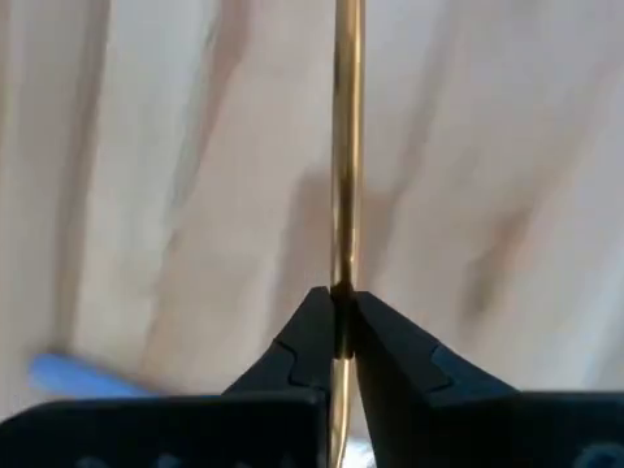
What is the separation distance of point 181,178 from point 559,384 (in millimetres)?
173

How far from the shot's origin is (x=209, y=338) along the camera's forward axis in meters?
0.185

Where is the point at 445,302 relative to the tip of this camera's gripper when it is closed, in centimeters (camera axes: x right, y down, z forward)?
(4.2, 0.8, 5.8)

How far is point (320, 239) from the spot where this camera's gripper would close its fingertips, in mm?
63

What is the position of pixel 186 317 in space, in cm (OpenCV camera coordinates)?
(-5.5, 3.7, 18.5)

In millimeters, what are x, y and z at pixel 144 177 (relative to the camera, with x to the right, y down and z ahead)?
(-69, -24, 175)

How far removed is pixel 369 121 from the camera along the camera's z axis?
6.21 inches

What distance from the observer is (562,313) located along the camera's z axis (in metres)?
0.161

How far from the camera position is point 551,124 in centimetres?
14.9

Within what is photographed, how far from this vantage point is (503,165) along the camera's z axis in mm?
154

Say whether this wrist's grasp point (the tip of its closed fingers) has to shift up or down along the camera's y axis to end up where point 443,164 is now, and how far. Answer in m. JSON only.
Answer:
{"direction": "up", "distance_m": 0.045}

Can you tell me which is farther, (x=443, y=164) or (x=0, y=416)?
(x=0, y=416)

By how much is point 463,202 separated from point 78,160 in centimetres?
15.8

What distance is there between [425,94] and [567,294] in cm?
9.3

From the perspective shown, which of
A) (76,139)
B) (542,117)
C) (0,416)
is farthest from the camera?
(0,416)

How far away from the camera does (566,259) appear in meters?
0.157

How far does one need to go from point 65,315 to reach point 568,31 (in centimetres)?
23.4

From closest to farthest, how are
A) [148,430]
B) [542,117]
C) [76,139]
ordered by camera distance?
1. [148,430]
2. [542,117]
3. [76,139]

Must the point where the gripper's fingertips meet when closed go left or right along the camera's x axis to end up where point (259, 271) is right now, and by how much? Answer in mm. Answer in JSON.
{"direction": "left", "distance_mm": 32}

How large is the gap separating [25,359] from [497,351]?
21.6 centimetres

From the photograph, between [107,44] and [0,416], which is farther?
[0,416]

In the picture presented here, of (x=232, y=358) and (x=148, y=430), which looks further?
(x=232, y=358)

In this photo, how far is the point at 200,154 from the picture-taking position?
0.557 ft

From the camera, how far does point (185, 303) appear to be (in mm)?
184

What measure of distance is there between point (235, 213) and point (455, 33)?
106 mm

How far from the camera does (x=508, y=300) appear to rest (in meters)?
0.163

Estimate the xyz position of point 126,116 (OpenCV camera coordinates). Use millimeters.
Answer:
(-75, -48, 171)
